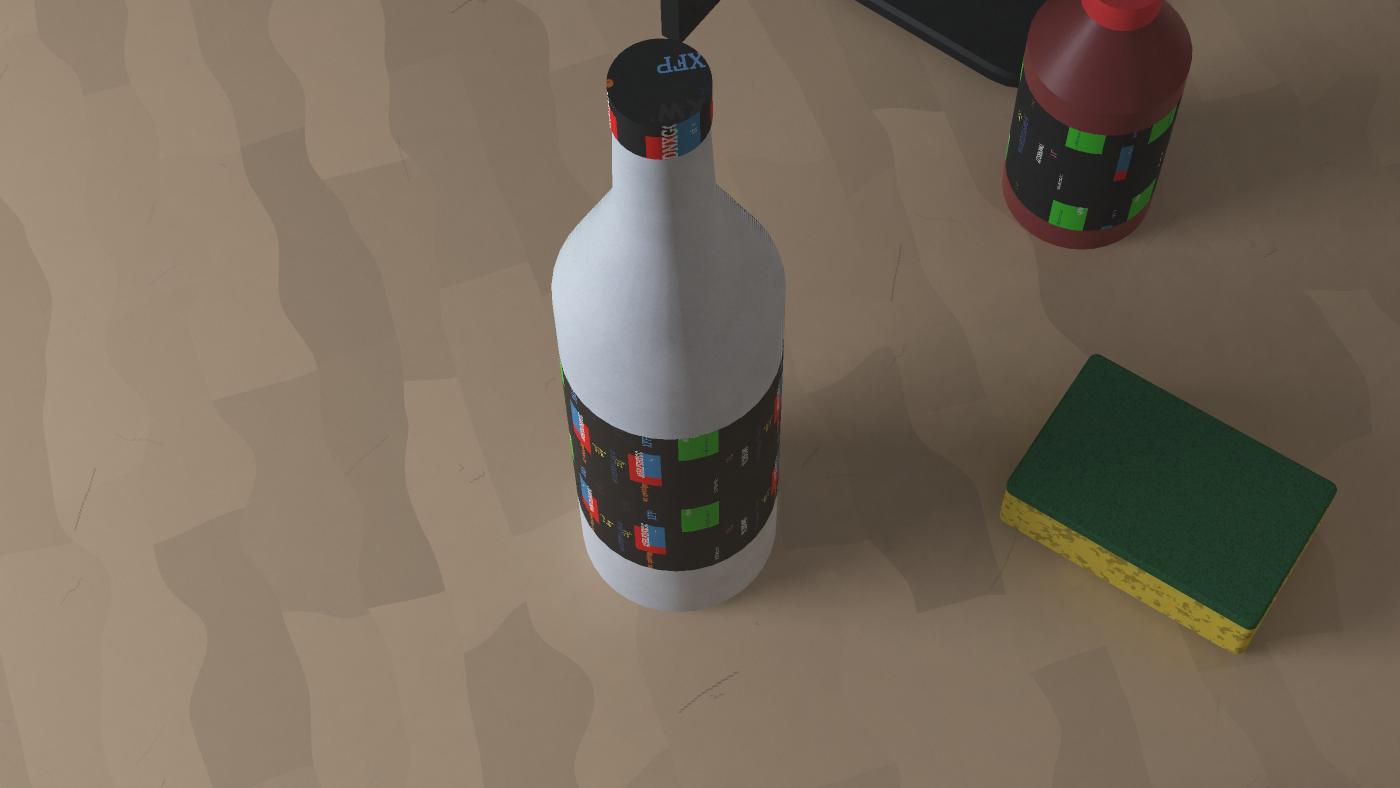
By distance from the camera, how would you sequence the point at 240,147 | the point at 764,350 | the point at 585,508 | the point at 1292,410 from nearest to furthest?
the point at 764,350, the point at 585,508, the point at 1292,410, the point at 240,147

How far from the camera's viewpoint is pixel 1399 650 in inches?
36.48

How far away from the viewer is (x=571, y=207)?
1.021 metres

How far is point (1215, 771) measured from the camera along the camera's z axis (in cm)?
90.5

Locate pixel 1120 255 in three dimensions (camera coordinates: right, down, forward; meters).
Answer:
(0.174, -0.057, 1.008)

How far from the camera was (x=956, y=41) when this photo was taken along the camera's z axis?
1046mm

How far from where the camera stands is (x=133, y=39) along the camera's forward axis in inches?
41.86

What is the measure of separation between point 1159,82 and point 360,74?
1.141 ft

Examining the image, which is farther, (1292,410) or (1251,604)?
(1292,410)

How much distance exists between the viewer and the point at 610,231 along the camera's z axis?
2.445 feet

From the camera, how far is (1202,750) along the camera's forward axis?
0.909 m

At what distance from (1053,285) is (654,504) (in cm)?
23.6

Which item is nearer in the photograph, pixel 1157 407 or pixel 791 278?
pixel 1157 407

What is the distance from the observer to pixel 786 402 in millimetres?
978

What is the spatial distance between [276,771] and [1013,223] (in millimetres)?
374

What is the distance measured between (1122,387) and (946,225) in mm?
116

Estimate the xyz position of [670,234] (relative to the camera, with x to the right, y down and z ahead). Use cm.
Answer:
(-0.9, -4.8, 73.1)
